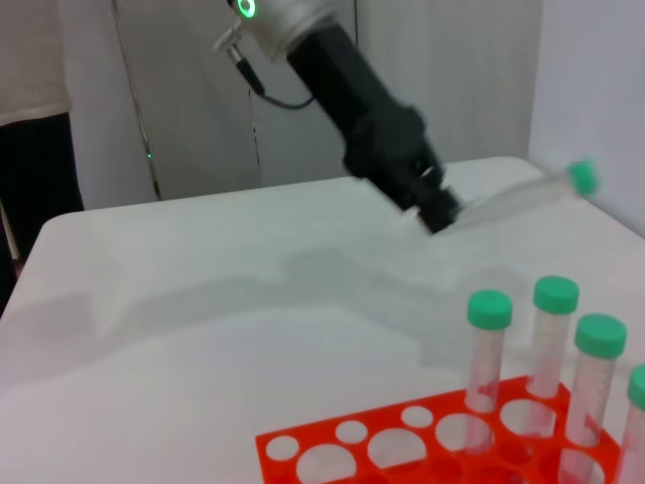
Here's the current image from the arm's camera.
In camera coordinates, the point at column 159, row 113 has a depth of 7 feet.
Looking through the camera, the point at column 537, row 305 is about 1 foot away.
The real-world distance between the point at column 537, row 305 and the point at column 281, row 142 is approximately 6 feet.
